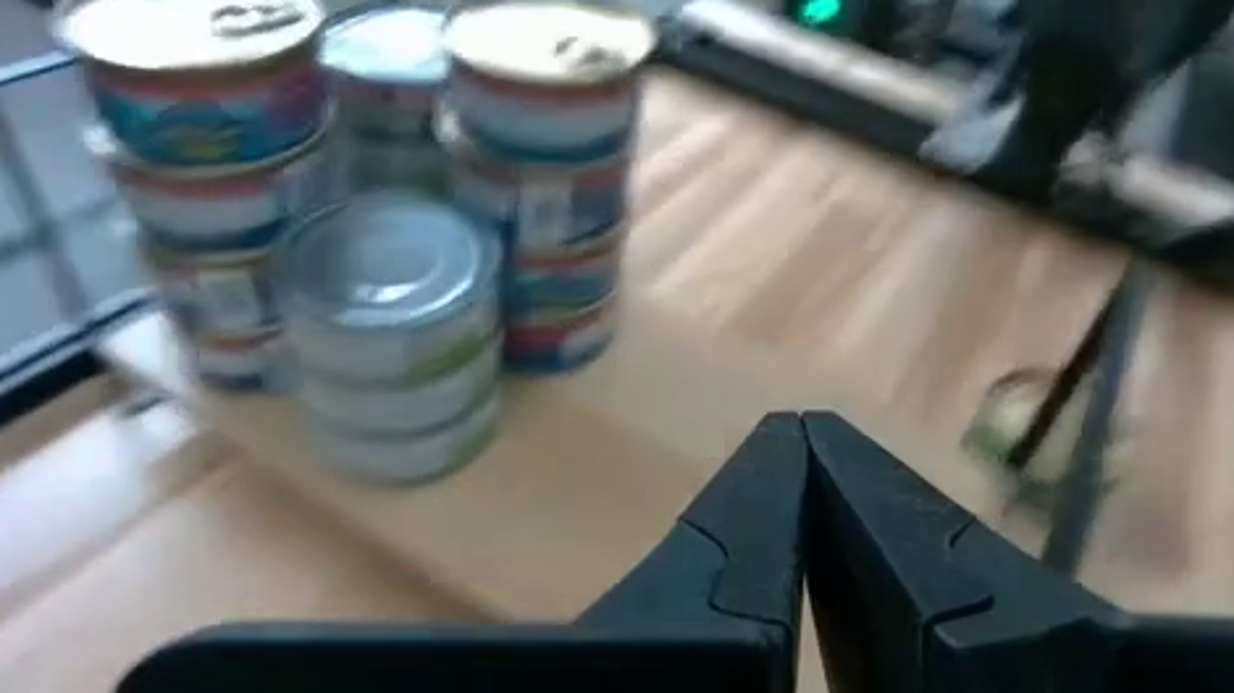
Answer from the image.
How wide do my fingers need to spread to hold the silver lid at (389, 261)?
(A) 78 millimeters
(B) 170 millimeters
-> (A)
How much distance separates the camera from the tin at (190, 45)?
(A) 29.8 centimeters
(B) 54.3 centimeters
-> (A)
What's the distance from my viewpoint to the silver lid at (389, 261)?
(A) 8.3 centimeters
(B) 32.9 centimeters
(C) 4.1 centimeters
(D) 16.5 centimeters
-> (B)
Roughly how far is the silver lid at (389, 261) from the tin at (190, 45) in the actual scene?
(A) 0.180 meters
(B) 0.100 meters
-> (B)
